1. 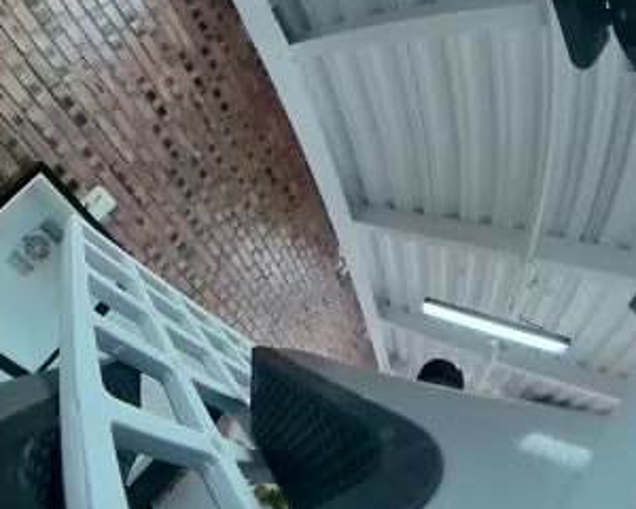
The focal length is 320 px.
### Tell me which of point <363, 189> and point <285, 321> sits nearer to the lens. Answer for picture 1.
Point <285, 321>

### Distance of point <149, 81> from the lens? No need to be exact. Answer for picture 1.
1.0 meters

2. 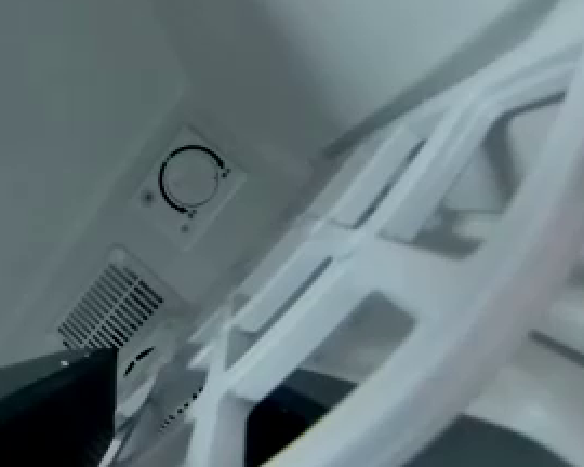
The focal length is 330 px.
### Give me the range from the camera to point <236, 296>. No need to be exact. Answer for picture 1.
1.8 meters

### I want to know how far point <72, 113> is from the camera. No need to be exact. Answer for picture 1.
0.8 meters

